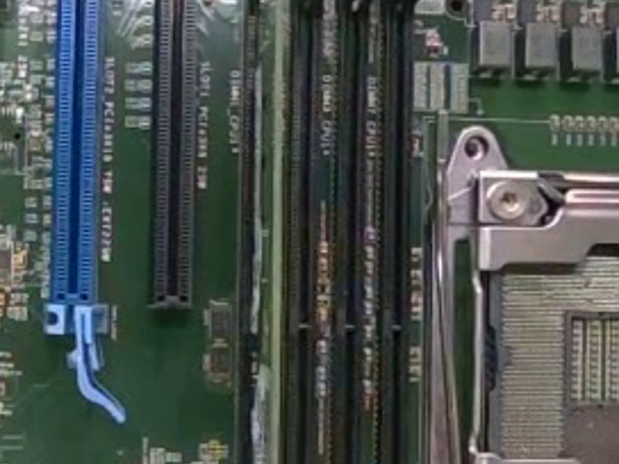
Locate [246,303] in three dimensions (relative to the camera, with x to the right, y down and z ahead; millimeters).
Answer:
(-14, 16, 196)

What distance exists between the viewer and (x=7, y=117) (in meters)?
0.193

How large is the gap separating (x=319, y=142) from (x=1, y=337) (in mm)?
82

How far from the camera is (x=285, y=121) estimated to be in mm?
200

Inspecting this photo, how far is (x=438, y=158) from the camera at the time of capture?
0.203 meters

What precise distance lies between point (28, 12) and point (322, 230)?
0.264 feet

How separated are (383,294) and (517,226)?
33 mm

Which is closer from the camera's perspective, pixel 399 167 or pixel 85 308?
pixel 85 308

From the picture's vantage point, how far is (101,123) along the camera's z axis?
19.4 cm

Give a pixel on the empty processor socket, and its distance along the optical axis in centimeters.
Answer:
(604,330), 20.6 centimeters

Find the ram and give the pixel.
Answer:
(265, 303)

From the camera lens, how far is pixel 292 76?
20.1 cm

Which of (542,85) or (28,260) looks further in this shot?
(542,85)

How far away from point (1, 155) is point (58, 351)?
4.4 centimetres

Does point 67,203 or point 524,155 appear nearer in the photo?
point 67,203

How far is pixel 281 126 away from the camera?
199 mm

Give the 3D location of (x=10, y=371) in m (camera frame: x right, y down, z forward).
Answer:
(-0.065, 0.030, 0.188)

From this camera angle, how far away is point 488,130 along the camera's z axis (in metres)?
0.208

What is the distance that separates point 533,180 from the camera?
0.672ft
